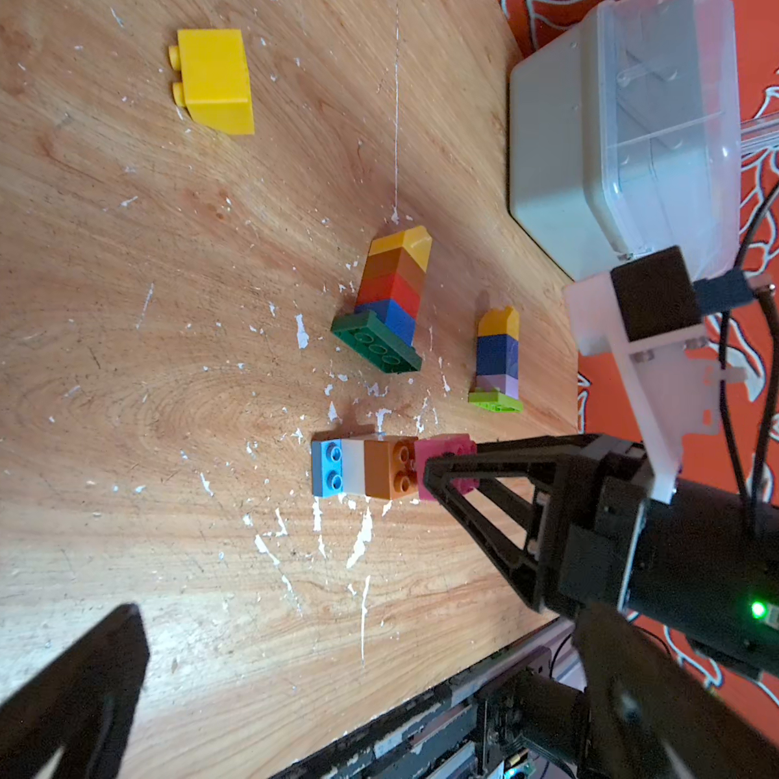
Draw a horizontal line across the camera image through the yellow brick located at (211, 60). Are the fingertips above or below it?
below
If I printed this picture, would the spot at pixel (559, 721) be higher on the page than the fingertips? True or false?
false
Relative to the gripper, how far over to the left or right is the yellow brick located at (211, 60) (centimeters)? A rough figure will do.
left: 7
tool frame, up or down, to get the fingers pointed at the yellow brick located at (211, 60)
up
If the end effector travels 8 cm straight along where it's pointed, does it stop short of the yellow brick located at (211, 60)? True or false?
true
